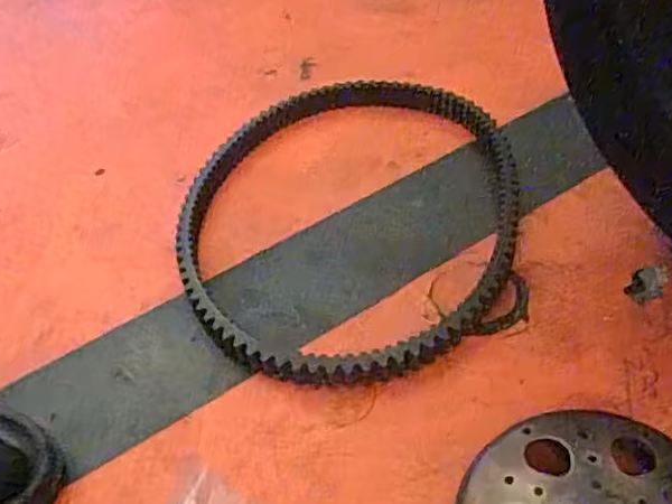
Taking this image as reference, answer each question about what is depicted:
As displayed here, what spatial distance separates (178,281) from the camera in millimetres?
538

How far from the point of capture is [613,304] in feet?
1.694

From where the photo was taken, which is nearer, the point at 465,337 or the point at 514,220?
the point at 465,337

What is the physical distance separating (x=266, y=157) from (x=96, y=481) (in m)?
0.318

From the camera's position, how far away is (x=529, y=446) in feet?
1.286

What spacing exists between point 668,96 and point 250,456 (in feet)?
1.523

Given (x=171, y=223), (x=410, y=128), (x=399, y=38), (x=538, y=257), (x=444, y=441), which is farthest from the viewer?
(x=399, y=38)

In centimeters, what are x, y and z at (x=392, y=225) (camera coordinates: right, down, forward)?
(4.9, -2.3, 59.5)

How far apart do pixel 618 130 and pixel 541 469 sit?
0.352 metres

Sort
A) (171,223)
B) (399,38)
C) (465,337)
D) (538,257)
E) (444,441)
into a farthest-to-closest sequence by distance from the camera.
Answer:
1. (399,38)
2. (171,223)
3. (538,257)
4. (465,337)
5. (444,441)

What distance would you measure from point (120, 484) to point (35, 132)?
0.460 m

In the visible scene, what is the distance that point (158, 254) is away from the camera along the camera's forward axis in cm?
56.9

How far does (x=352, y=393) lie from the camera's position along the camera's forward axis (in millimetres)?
470

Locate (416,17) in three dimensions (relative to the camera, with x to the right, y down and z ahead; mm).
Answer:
(111, -324, 940)

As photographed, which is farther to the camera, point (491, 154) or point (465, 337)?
point (491, 154)

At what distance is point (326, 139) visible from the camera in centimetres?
65.0

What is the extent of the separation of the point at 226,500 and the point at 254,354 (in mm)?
108

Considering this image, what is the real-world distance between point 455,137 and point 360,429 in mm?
327

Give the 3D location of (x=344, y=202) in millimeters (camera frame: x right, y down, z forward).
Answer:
(8, -45, 614)

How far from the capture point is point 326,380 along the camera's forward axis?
0.475 m

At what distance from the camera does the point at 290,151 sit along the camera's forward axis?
64.4 centimetres

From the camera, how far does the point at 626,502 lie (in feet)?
1.180
